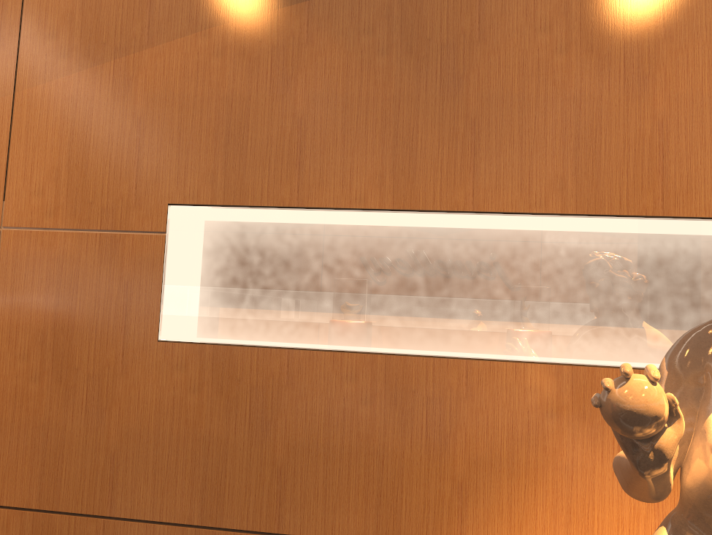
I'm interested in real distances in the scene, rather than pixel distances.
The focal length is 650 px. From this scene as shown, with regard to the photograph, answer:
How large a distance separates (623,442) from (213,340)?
1.22 m

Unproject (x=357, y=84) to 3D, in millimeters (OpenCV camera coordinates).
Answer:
(4, -531, 1877)

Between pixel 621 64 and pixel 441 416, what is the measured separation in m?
1.08

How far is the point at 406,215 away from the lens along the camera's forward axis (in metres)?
1.83

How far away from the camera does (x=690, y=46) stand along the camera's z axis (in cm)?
175

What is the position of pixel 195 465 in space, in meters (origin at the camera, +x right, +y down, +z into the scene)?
(-0.46, 0.56, 1.85)

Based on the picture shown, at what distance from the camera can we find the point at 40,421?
193 centimetres

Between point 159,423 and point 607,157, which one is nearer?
point 607,157

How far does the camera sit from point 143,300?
1917 mm

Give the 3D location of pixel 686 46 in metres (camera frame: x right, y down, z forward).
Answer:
(0.90, -0.60, 1.75)

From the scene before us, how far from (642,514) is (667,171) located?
902mm

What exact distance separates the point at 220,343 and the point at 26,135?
91 centimetres

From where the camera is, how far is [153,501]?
1861 millimetres

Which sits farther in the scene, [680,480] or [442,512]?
[442,512]

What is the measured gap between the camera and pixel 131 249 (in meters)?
1.94

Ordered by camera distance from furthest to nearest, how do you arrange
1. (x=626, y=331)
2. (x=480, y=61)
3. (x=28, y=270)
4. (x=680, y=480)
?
(x=28, y=270)
(x=480, y=61)
(x=626, y=331)
(x=680, y=480)

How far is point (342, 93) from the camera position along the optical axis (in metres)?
1.88

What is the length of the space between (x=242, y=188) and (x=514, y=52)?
2.84 feet

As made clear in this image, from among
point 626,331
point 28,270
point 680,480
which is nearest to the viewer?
point 680,480

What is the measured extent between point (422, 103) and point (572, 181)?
470 mm

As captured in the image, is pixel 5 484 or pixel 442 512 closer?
pixel 442 512

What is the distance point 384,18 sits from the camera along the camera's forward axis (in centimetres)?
188

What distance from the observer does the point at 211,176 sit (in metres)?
1.92
